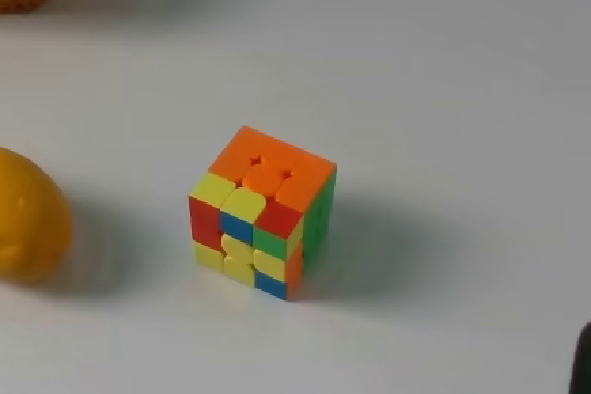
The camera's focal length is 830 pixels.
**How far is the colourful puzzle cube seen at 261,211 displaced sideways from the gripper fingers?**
right by 24 mm

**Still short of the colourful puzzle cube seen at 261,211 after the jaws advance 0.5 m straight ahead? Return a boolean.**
false

